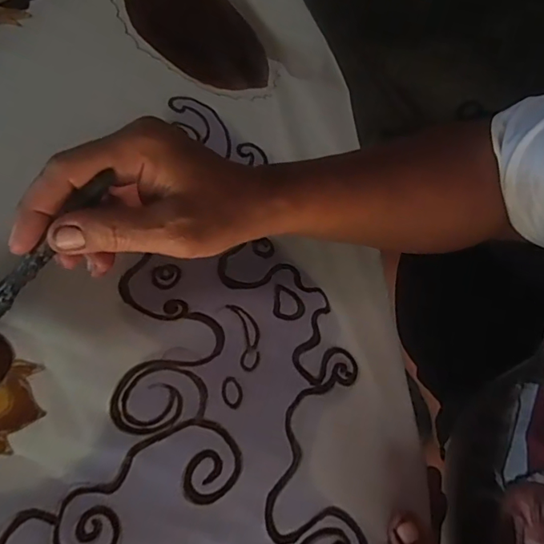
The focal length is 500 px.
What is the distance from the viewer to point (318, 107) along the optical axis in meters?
0.602

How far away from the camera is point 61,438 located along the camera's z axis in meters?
0.326

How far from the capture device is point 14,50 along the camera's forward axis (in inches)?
17.50

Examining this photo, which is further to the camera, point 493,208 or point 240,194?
point 493,208

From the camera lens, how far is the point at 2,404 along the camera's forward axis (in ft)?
1.080

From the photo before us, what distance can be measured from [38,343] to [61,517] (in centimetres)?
9.6

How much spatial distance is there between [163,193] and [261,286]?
14.1cm

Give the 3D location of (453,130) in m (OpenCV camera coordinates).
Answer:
(0.144, -0.113, 0.368)

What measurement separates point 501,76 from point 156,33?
3.879 feet

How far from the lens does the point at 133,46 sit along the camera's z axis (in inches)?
20.03

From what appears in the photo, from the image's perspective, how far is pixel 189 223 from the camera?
283 millimetres

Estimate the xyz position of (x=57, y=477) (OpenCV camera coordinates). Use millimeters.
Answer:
(-114, 105, 320)

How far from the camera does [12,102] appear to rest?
1.398ft

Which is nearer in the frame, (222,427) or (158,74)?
(222,427)

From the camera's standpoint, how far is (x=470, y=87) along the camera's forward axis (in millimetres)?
1368

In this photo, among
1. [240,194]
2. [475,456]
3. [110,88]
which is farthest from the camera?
[110,88]

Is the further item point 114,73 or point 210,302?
point 114,73

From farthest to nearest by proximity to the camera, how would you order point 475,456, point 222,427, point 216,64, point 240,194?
point 216,64 → point 475,456 → point 222,427 → point 240,194

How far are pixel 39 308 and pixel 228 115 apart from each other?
0.277 m

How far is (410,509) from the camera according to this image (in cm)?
33.2

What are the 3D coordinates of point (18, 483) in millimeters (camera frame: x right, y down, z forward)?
(-133, 107, 318)

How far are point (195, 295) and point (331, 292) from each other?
0.374ft
